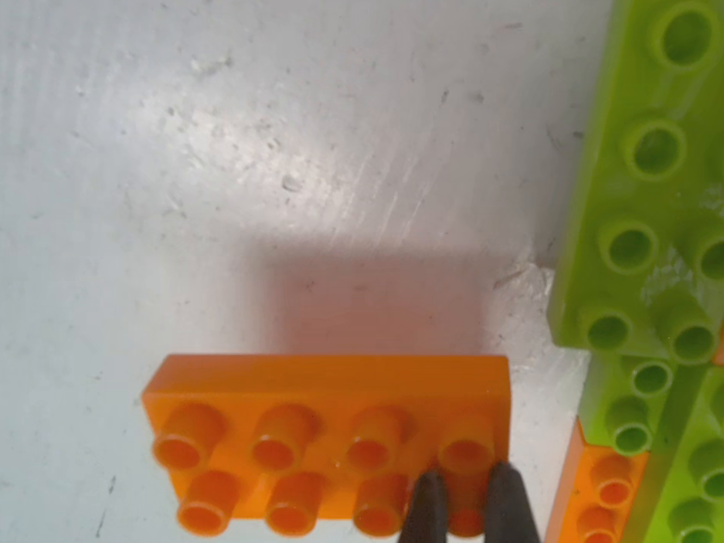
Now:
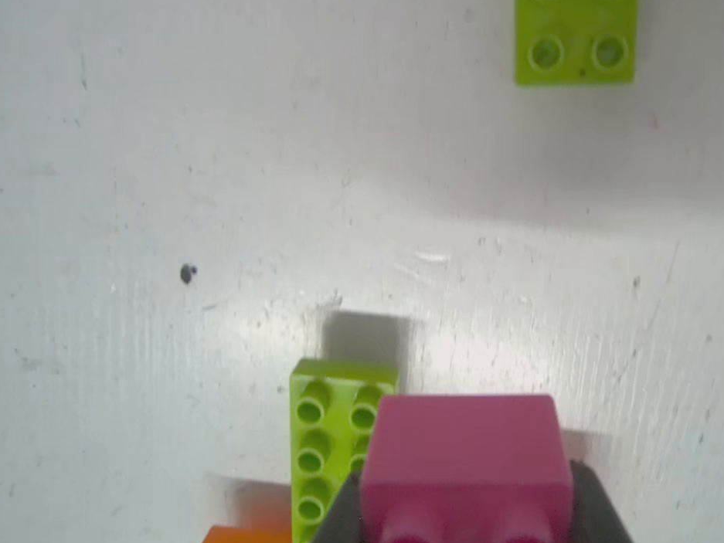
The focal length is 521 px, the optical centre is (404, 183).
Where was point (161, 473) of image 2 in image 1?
[373, 58]
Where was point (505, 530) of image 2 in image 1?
moved
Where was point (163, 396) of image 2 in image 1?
out of view
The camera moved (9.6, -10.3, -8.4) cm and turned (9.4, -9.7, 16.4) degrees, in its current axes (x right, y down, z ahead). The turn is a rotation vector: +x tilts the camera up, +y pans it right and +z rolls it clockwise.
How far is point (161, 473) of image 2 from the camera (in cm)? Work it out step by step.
Match in image 1: (373, 58)
Lens distortion: small, but non-square pixels can throw off triangulation
Estimated depth ≈ 18.7 cm
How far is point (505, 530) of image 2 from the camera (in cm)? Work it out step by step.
Match in image 1: it moved, so can't triangulate
Estimated depth ≈ 7.5 cm
